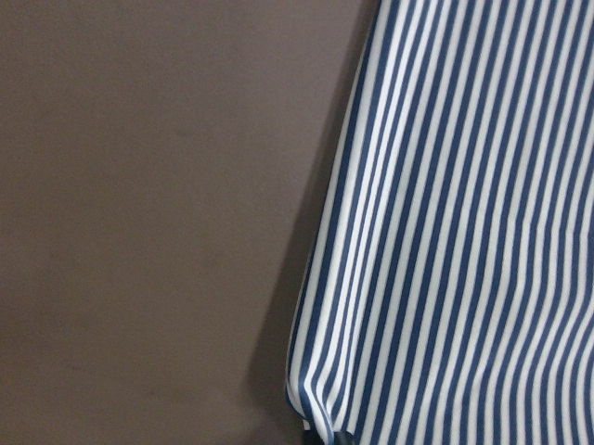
[request] Using depth, how far is the spot at pixel (213, 403) from the spot at pixel (511, 412)? Answer in a sentence.
[reply] The 3D distance between the spot at pixel (213, 403) and the spot at pixel (511, 412) comes to 0.121 meters.
[request] distance from camera to the spot at pixel (238, 420)? Answer in a sentence.
[reply] From the viewpoint of this photo, the spot at pixel (238, 420) is 0.160 meters away.
[request] Estimate how far from the lens the spot at pixel (478, 330) is. Answer in a sentence.
[reply] In this image, the depth of the spot at pixel (478, 330) is roughly 0.170 meters.
[request] The spot at pixel (478, 330) to the spot at pixel (238, 420), how far? Answer in a sentence.
[reply] The Euclidean distance from the spot at pixel (478, 330) to the spot at pixel (238, 420) measures 0.099 meters.
[request] So how far away from us is the spot at pixel (590, 18) in this picture? Answer in a sentence.
[reply] The range from the camera to the spot at pixel (590, 18) is 0.163 meters.
[request] What's the straight distance from the spot at pixel (167, 111) over to the spot at pixel (31, 208)? Answer in a sentence.
[reply] The distance separating the spot at pixel (167, 111) and the spot at pixel (31, 208) is roughly 0.055 meters.
[request] Farther one, the spot at pixel (511, 412) or the spot at pixel (167, 111)? Answer in a sentence.
[reply] Of the spot at pixel (511, 412) and the spot at pixel (167, 111), the more remote from the camera is the spot at pixel (511, 412).
